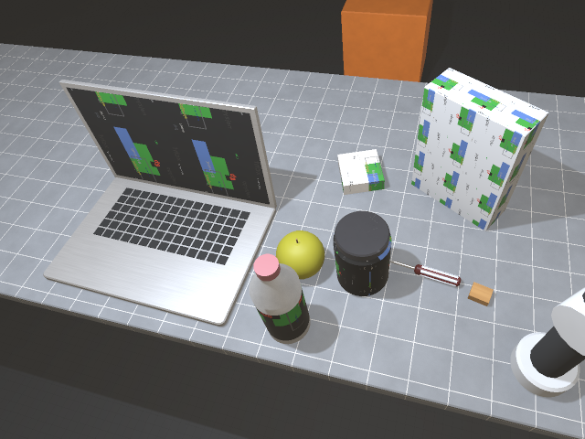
Query: In terms of distance from the camera, does the laptop at x=170, y=201 exceed the bottle at x=279, y=300?
a) Yes
b) No
Result: a) Yes
Query: Checking: how far is the box at x=360, y=172 from the bottle at x=279, y=300?
a) 13.3 inches
b) 8.4 inches
Result: a) 13.3 inches
Query: Figure out whether the box at x=360, y=172 or the jar at x=362, y=252 is nearer the camera.
a) the box
b) the jar
Result: b) the jar
